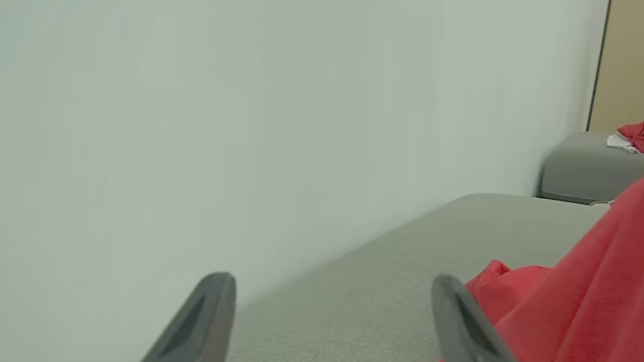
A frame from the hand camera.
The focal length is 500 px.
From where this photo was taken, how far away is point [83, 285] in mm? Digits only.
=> 492
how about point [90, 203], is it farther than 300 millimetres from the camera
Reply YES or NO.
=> YES
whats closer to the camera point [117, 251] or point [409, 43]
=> point [117, 251]
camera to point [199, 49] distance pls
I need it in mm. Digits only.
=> 563
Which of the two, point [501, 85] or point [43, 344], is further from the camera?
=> point [501, 85]
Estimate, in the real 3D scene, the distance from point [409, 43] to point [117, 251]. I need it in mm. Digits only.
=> 618
